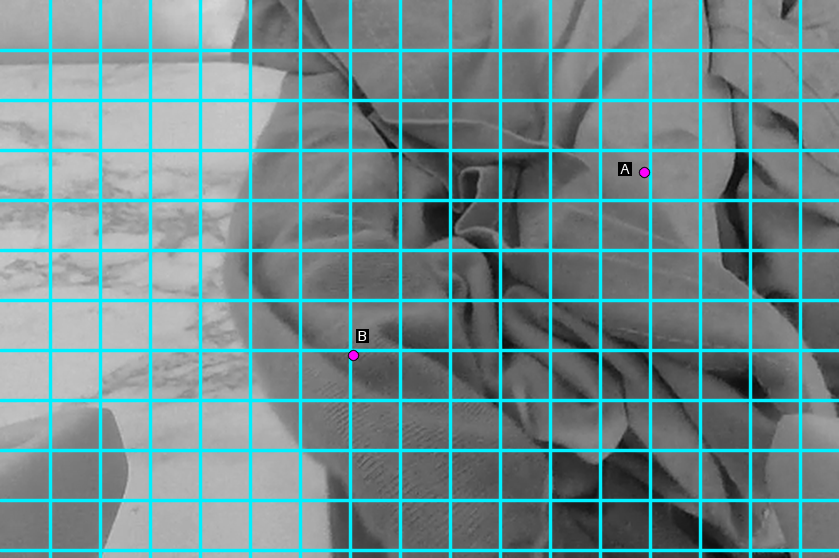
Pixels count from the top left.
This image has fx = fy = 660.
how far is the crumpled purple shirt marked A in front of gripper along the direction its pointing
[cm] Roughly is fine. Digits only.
10
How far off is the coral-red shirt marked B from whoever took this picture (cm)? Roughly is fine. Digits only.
11
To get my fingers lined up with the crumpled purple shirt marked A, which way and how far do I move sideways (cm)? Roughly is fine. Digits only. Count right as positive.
+5
